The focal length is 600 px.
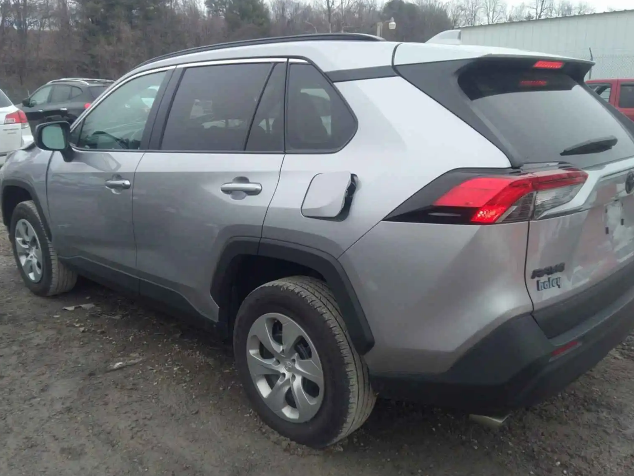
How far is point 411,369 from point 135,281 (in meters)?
1.92

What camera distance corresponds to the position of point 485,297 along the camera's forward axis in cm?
211

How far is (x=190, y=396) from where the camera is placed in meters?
3.24

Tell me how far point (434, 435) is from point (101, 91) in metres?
12.3

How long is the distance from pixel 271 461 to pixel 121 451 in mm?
715

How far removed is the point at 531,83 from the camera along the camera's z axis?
2.63m

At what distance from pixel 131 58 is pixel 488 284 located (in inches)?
1381

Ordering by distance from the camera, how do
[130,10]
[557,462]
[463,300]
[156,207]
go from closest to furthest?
[463,300] → [557,462] → [156,207] → [130,10]

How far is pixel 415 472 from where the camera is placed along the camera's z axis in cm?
263

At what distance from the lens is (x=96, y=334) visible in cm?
403

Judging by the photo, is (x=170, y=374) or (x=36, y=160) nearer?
(x=170, y=374)

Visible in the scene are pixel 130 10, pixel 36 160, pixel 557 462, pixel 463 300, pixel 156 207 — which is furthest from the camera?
pixel 130 10

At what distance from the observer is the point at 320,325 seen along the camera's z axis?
247 centimetres

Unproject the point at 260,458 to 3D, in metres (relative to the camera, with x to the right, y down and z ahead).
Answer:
(-0.26, 1.01, 2.72)

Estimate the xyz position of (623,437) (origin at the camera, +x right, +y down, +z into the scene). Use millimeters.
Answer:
(1437, 939, 2839)

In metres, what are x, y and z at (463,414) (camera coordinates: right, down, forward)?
(0.64, 0.77, 2.64)

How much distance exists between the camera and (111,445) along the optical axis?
281 centimetres

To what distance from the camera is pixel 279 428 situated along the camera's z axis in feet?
9.17

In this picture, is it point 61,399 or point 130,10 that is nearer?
point 61,399

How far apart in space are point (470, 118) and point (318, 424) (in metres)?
1.42

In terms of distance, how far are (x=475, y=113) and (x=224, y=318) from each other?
1.58m

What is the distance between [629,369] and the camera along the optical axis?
11.3ft
